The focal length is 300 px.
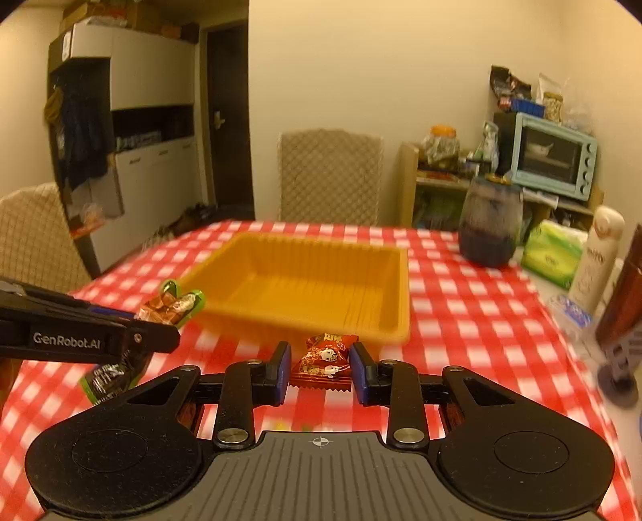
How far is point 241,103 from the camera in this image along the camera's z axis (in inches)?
105.23

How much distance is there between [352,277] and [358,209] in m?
0.822

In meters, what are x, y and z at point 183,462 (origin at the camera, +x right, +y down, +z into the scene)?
(-0.026, 0.036, 0.045)

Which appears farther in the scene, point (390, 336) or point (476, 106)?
point (476, 106)

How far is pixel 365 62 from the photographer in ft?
3.647

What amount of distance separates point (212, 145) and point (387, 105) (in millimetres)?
2415

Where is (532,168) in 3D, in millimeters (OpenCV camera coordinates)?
(860, -443, 937)

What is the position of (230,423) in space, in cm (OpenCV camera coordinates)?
(-2.1, 3.4, 6.2)

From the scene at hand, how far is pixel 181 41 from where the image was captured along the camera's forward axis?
6.724 feet

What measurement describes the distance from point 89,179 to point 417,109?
2349 millimetres

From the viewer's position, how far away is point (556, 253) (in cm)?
45.9

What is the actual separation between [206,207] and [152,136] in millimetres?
1004

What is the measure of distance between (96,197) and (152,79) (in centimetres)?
114.2

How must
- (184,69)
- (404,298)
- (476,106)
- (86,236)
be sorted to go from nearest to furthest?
(404,298), (476,106), (86,236), (184,69)

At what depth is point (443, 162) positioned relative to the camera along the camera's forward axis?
1.091 metres

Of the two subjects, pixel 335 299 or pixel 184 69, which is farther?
pixel 184 69

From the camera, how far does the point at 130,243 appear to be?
210.3 cm

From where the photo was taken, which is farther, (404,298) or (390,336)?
(404,298)

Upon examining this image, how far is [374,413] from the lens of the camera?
0.868 feet

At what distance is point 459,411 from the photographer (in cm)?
6.6

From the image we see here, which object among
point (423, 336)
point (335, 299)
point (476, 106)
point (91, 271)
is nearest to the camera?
point (423, 336)

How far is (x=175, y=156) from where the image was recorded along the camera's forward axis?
8.188 ft

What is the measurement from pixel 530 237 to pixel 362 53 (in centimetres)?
114.3
